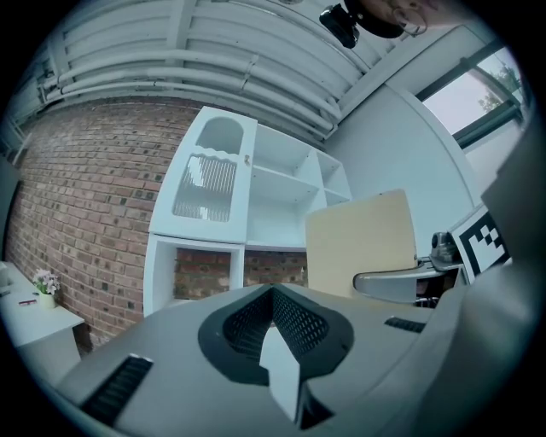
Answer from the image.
Seen from the camera, point (316, 183) lies at a depth of 71.7 cm.
The distance of point (316, 183) from point (213, 263) is about 72.8 cm.
Of point (194, 144) and point (281, 199), the more distant from the viewpoint is point (281, 199).
Looking through the camera, point (304, 276) is about 84.9 cm away.
By my estimate, point (213, 263) is 62.6 cm from the camera.
The range from the camera to point (272, 230) is 75.3 cm.
Point (361, 167) has a depth from the camera of 104.0 cm.
